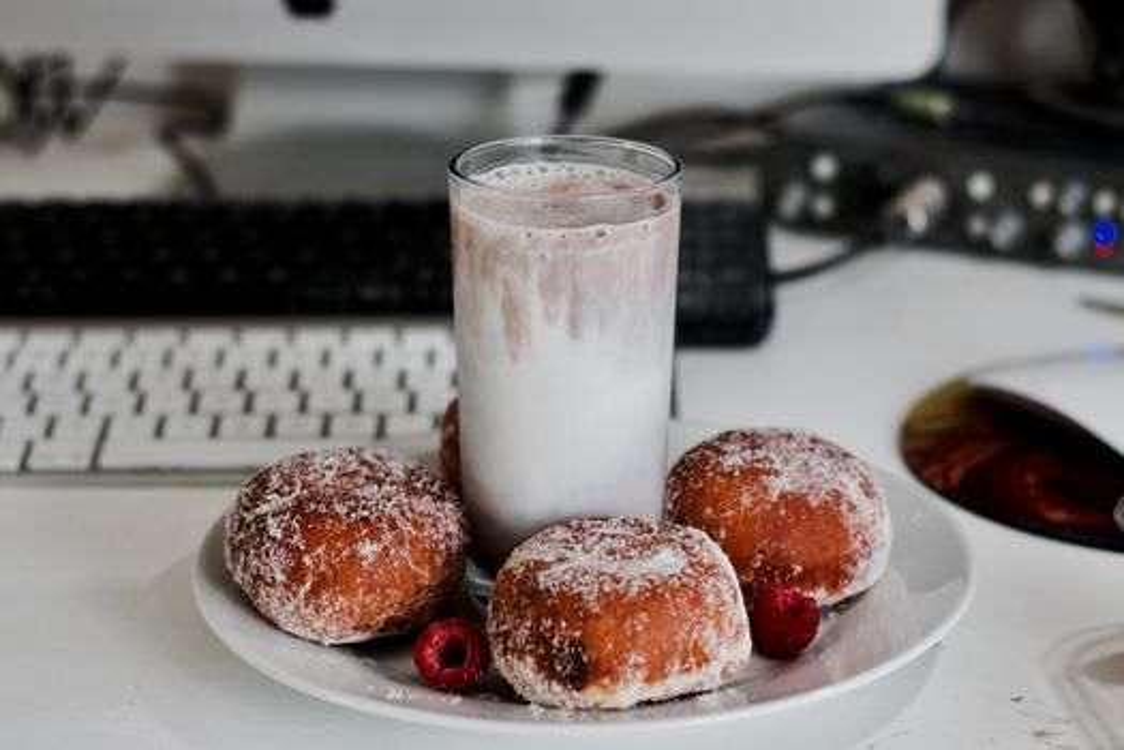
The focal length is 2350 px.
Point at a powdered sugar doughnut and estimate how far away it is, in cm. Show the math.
Location: (617, 616)
Edge pixels: (489, 620), (743, 609)
Apparent size = √((743 − 489)² + (620 − 609)²) = 254 px
Real size ≈ 7.4 cm
Distance from the camera = focal length × real size / apparent size = 2350 × 7.4 / 254 = 68.5 cm
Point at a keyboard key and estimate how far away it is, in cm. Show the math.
Location: (208, 453)
Edge pixels: (99, 461), (354, 444)
Apparent size = √((354 − 99)² + (461 − 444)²) = 256 px
Real size ≈ 9.4 cm
Distance from the camera = focal length × real size / apparent size = 2350 × 9.4 / 256 = 86.3 cm
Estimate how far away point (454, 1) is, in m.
1.070
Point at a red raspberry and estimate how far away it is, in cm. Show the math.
Location: (452, 656)
Edge pixels: (420, 635), (482, 678)
Apparent size = √((482 − 420)² + (678 − 635)²) = 75 px
Real size ≈ 2.3 cm
Distance from the camera = focal length × real size / apparent size = 2350 × 2.3 / 75 = 72.1 cm
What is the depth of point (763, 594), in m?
0.724
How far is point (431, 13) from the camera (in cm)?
107.5
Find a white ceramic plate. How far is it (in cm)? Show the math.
Location: (752, 693)
Edge pixels: (245, 661), (964, 609)
Apparent size = √((964 − 245)² + (661 − 609)²) = 721 px
Real size ≈ 21.9 cm
Distance from the camera = focal length × real size / apparent size = 2350 × 21.9 / 721 = 71.4 cm
